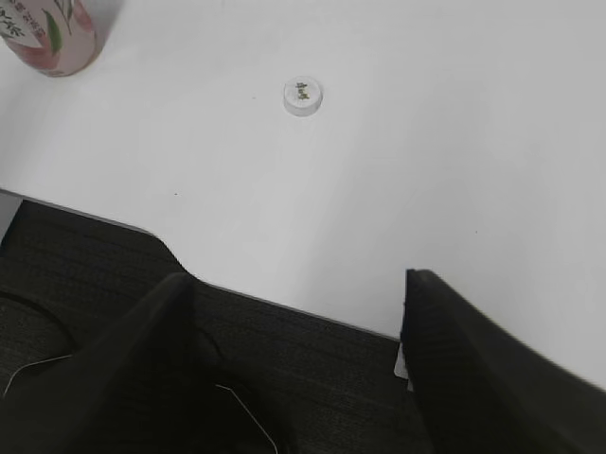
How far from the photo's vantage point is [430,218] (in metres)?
0.326

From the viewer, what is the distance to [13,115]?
369 millimetres

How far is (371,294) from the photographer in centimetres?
31.2

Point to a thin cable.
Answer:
(248,410)

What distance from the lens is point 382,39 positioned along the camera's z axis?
37.6 centimetres

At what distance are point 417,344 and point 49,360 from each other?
1258 millimetres

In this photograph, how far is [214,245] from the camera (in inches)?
12.91

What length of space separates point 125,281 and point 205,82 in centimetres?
94.7

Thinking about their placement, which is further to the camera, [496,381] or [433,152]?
[433,152]

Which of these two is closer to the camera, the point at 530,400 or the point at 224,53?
the point at 530,400

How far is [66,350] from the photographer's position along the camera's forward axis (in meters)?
1.145

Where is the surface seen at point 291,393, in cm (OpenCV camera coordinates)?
(-3.3, 42.9, 108.5)

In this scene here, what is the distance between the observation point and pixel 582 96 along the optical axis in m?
0.350

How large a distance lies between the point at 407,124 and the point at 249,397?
0.915m

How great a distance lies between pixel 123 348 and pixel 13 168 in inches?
13.18

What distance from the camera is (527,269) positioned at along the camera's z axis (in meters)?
0.312

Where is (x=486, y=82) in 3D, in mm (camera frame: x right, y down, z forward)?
(139, -97, 358)

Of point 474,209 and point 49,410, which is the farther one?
point 474,209
